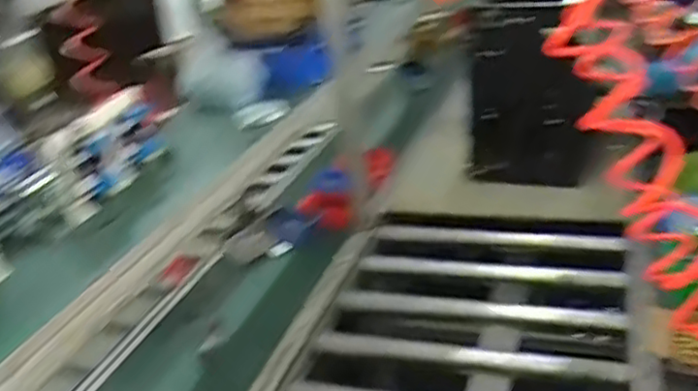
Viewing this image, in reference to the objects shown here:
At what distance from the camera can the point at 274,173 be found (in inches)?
88.71

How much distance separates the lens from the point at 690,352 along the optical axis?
3.564 ft

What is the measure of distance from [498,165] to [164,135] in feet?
3.047

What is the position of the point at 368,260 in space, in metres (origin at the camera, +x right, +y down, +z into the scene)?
(0.048, 0.157, 1.650)

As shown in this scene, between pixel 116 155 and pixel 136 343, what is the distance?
521mm

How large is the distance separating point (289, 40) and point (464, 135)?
2.085 ft

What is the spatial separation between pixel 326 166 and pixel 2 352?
1.004m

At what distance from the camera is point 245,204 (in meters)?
1.987

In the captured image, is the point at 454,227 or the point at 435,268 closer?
the point at 435,268

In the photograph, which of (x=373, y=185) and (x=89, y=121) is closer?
(x=89, y=121)

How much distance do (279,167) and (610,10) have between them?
1.126 meters

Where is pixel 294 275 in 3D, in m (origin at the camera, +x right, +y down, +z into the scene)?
(-0.121, 0.176, 1.514)

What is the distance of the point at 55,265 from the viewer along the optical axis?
3.322ft

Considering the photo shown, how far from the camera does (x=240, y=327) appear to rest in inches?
54.75

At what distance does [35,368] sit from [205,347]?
1.911 feet

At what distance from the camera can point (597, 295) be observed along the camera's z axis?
1.482 metres

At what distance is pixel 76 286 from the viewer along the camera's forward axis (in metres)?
1.031

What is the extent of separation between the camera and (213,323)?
57.14 inches

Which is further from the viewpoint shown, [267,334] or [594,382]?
[267,334]

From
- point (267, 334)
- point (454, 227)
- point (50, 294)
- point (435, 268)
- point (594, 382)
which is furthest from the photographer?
point (454, 227)

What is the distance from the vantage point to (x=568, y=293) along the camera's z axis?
1504 mm

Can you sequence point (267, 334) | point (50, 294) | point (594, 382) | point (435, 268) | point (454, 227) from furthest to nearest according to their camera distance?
point (454, 227) → point (435, 268) → point (267, 334) → point (594, 382) → point (50, 294)

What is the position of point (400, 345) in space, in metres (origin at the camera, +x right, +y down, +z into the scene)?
(0.101, 0.294, 1.341)
